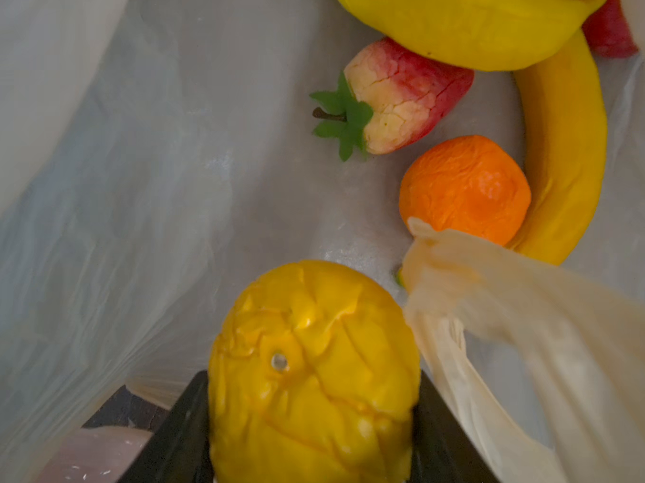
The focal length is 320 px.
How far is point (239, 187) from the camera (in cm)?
19.7
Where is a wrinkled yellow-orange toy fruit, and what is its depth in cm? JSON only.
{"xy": [312, 353], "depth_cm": 7.4}
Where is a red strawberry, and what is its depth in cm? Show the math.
Position in the image: (405, 95)
Edge pixels: (354, 57), (423, 136)
Size in pixels = √((423 - 354)² + (136 - 57)²) = 105 px
Actual size ≈ 5.0 cm
Distance = focal length · actual size / size in pixels = 320 · 5.0 / 105 = 15.2 cm
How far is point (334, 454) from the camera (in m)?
0.066
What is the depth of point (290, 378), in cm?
7.2
